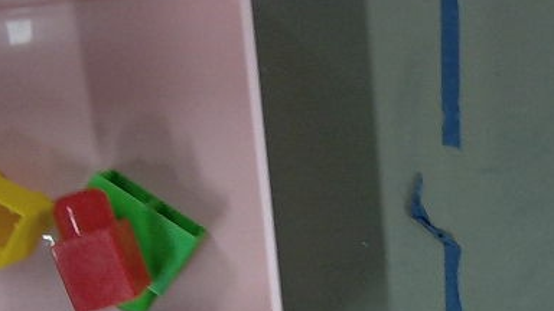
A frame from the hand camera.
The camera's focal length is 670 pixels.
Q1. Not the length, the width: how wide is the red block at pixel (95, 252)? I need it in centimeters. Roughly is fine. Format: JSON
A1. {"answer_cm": 4}

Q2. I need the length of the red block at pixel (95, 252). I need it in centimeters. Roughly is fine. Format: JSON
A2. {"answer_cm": 6}

